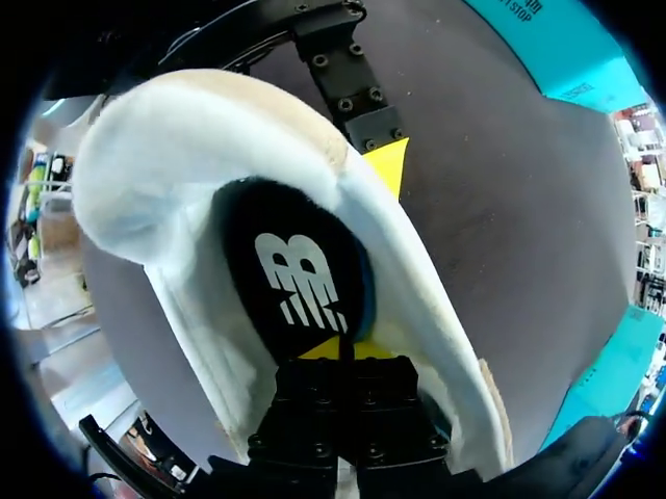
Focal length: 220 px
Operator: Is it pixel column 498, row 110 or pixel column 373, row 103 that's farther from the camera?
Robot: pixel column 498, row 110
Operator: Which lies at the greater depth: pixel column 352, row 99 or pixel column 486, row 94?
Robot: pixel column 486, row 94
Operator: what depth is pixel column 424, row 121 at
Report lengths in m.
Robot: 0.122 m
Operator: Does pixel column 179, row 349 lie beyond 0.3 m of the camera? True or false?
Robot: false
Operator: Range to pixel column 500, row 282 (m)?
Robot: 0.135 m
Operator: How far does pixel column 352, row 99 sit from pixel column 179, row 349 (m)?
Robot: 0.228 m
